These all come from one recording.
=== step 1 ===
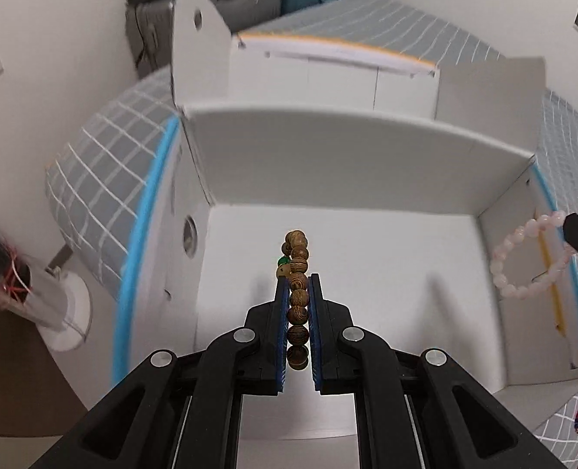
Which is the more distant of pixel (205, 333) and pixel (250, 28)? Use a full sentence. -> Of pixel (205, 333) and pixel (250, 28), the camera is farther from pixel (250, 28).
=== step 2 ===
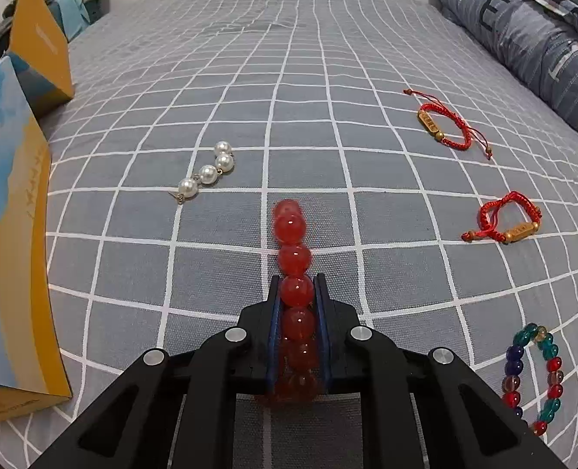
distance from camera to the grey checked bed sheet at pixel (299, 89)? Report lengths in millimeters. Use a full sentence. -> The z-distance from the camera to the grey checked bed sheet at pixel (299, 89) is 228 mm.
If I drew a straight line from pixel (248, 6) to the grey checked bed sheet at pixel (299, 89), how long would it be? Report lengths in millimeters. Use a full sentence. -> Measured in 3D, the distance from pixel (248, 6) to the grey checked bed sheet at pixel (299, 89) is 623 mm.
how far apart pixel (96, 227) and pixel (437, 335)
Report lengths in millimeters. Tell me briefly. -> The straight-line distance between pixel (96, 227) and pixel (437, 335) is 200 mm.
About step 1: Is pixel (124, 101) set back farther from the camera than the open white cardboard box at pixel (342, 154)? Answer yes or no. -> yes
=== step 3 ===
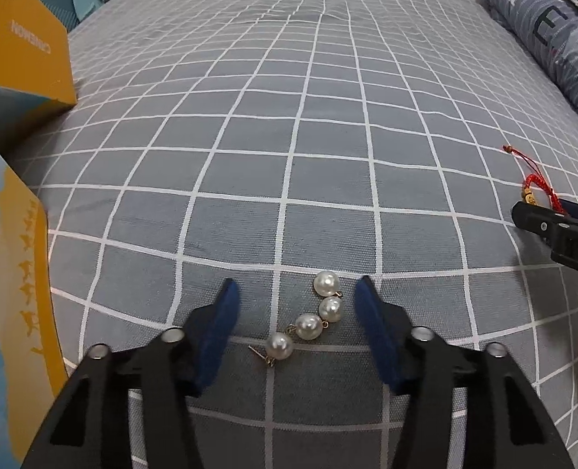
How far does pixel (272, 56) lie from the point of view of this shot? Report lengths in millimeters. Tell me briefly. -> The camera sees pixel (272, 56) at a depth of 239 mm.
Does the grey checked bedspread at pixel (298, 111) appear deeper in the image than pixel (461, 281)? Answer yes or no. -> yes
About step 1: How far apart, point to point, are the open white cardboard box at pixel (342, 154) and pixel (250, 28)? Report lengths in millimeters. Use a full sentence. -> Taking depth into account, the open white cardboard box at pixel (342, 154) and pixel (250, 28) are 642 mm apart.
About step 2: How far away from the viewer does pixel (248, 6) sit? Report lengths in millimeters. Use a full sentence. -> Seen from the camera, pixel (248, 6) lies at a depth of 551 mm.
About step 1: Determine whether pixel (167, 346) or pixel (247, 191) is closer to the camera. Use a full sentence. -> Measured from the camera, the closer of pixel (167, 346) and pixel (247, 191) is pixel (167, 346).
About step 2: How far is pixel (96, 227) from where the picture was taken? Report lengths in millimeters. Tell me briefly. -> The range from the camera to pixel (96, 227) is 135 mm.
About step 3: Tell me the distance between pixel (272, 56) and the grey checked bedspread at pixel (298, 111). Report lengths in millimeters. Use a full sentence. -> The estimated distance from the grey checked bedspread at pixel (298, 111) to pixel (272, 56) is 120 mm.
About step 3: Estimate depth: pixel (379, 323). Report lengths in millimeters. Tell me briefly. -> The distance between the lens and pixel (379, 323) is 84 mm.
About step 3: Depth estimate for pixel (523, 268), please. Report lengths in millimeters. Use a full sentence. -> Relative to the camera, pixel (523, 268) sits at a depth of 116 mm.
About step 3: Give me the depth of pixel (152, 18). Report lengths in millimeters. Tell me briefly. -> The range from the camera to pixel (152, 18) is 382 mm.
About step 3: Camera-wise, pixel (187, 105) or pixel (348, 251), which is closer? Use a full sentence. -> When pixel (187, 105) and pixel (348, 251) are compared by distance to the camera, the closer is pixel (348, 251).
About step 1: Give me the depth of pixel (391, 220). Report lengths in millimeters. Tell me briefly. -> Pixel (391, 220) sits 269 mm from the camera.
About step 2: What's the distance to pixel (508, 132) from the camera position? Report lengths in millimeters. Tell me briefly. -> The depth of pixel (508, 132) is 216 mm.
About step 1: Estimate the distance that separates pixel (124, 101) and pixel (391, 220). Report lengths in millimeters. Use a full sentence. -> The real-world distance between pixel (124, 101) and pixel (391, 220) is approximately 436 mm.
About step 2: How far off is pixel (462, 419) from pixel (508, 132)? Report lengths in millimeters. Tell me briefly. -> The 3D distance between pixel (508, 132) and pixel (462, 419) comes to 325 mm.
